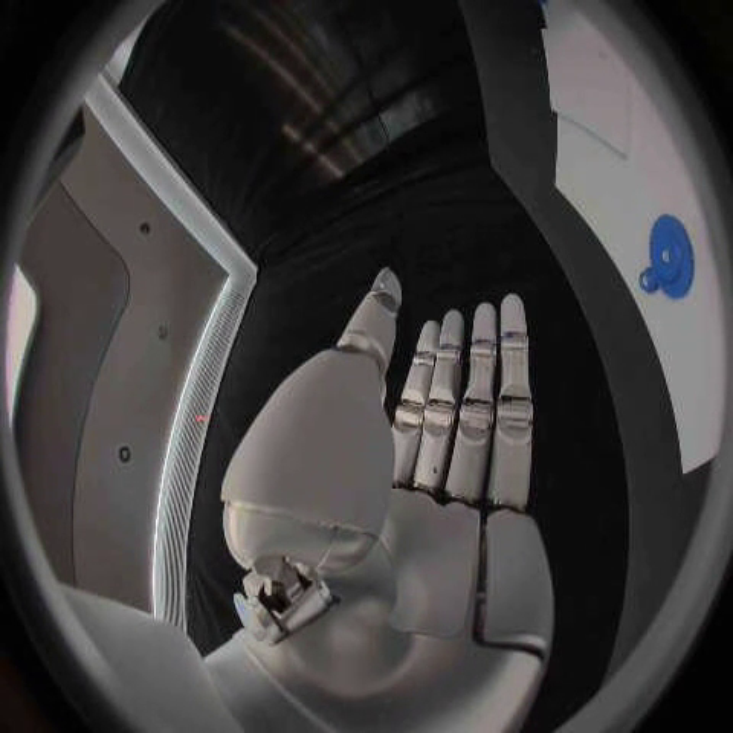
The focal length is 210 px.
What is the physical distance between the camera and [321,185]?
1181 millimetres

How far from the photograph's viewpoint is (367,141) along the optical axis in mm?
913

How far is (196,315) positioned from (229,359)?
0.417 m

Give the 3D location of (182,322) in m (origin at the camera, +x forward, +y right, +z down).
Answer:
(1.189, -1.414, -0.272)

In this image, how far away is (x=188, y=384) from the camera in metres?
1.185

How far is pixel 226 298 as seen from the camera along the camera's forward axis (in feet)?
4.968

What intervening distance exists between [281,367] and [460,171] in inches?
45.86

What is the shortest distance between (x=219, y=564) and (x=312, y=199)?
6.343 feet

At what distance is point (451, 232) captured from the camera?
699 millimetres

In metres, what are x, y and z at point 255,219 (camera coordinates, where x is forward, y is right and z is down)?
(1.488, -0.992, -1.036)

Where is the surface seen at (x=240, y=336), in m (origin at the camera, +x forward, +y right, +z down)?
(1.428, -0.997, -0.193)

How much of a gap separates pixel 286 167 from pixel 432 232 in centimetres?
110.6

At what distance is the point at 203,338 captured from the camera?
1320mm

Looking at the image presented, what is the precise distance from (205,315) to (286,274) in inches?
30.75

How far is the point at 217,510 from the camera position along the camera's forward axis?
2.975 ft

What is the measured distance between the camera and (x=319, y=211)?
1.290m

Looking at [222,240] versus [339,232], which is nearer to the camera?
[339,232]

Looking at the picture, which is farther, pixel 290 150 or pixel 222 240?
pixel 222 240

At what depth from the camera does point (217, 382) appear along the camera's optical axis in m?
1.352

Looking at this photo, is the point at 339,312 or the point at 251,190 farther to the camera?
the point at 251,190

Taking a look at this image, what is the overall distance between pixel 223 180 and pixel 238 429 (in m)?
1.589
